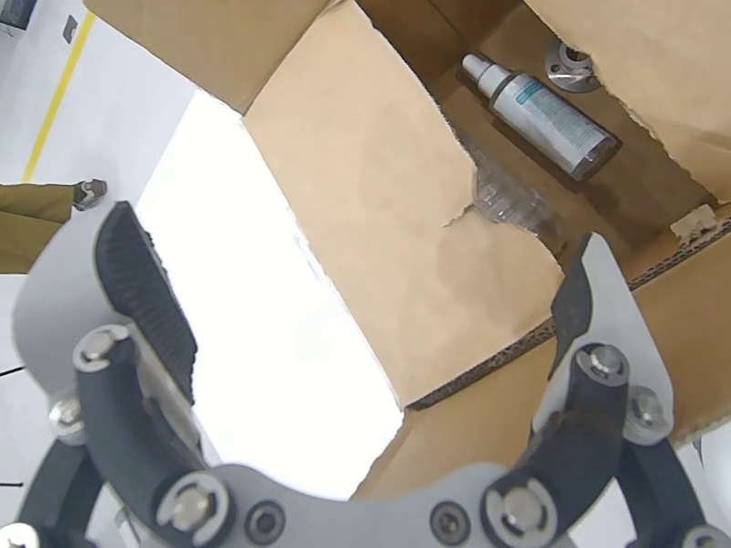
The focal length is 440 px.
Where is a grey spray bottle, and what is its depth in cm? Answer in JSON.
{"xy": [540, 117], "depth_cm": 33.2}
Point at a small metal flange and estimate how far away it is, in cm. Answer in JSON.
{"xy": [571, 65], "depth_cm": 34.1}
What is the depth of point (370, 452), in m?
0.443
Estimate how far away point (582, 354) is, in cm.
8.6
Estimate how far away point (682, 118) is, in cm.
20.2
